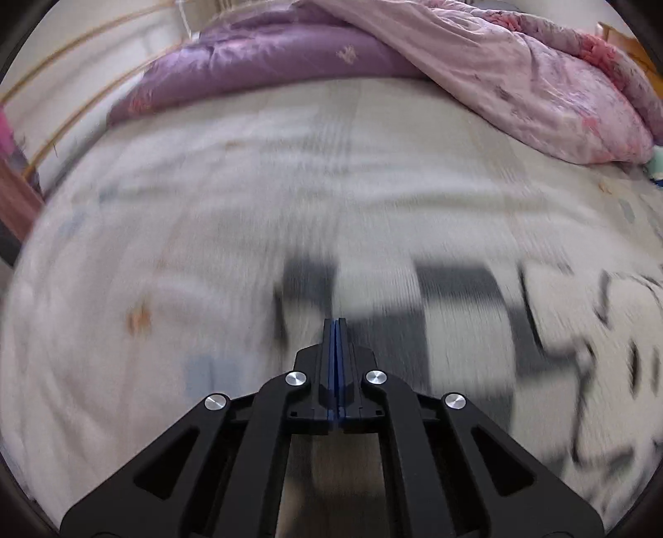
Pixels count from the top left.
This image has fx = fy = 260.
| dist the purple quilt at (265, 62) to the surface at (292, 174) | 0.297 meters. |
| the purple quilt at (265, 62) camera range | 0.321 meters. |
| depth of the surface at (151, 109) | 0.390 meters. |
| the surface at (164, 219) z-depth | 0.206 meters. |
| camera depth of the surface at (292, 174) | 0.216 meters. |
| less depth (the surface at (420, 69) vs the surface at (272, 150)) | The surface at (272, 150). |
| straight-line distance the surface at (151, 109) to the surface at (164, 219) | 0.447 meters. |
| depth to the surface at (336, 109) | 0.277 meters. |
